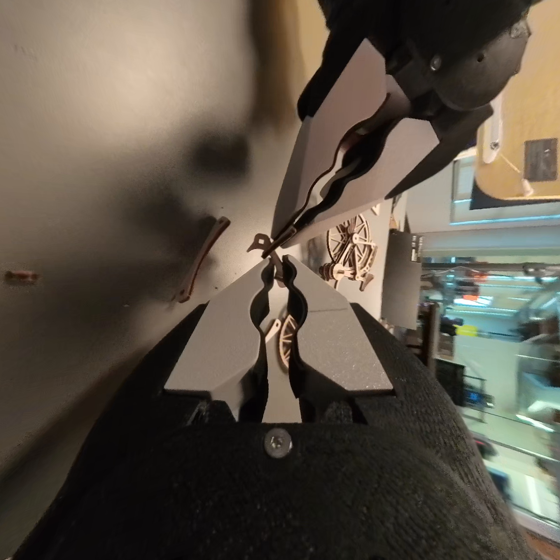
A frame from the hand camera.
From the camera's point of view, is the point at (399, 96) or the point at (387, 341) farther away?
The point at (399, 96).
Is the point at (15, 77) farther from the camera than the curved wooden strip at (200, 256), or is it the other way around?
The curved wooden strip at (200, 256).
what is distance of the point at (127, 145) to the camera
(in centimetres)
10.2 centimetres.
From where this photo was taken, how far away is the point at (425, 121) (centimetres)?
12.2 centimetres.
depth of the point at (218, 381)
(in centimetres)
6.6 centimetres.
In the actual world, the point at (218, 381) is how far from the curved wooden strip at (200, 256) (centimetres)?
8.2 centimetres.
